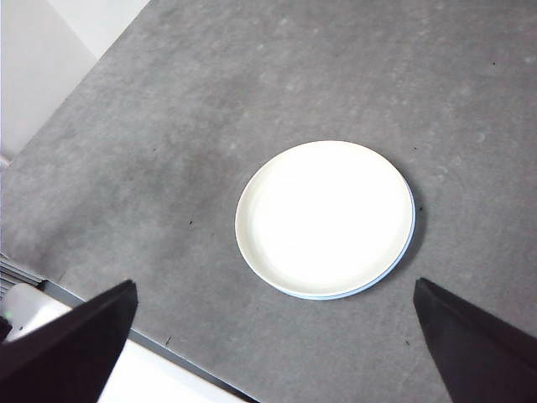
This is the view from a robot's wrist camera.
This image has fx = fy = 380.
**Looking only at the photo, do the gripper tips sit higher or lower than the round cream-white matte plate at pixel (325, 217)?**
lower

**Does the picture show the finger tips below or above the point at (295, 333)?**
above

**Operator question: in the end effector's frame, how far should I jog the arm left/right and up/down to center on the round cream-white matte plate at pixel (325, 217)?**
60mm right and 113mm down

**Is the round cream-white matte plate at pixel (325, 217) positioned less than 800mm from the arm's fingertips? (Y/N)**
Y

